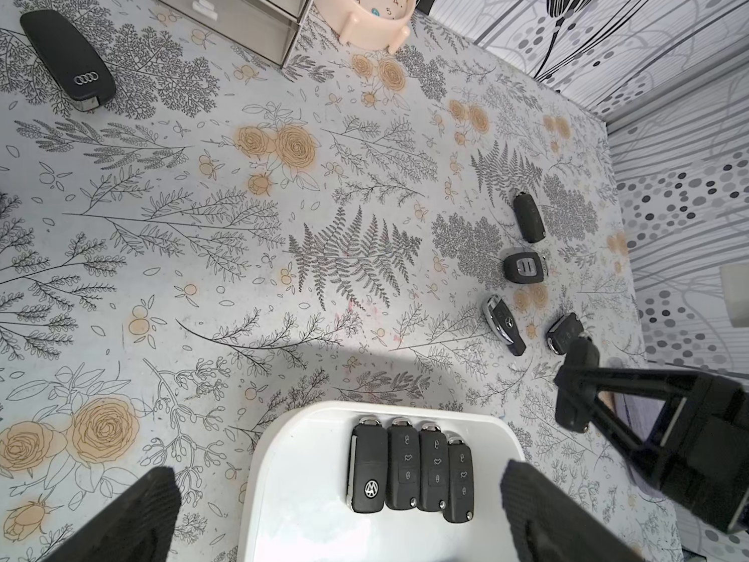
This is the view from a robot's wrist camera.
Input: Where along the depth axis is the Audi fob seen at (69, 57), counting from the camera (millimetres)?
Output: Depth: 237 millimetres.
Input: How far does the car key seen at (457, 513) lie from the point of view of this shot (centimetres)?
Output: Estimated at 31.6 centimetres.
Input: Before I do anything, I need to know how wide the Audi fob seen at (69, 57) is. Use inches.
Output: My estimate is 1.3 inches.
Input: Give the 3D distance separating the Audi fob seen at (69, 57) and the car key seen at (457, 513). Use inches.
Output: approx 18.4 inches
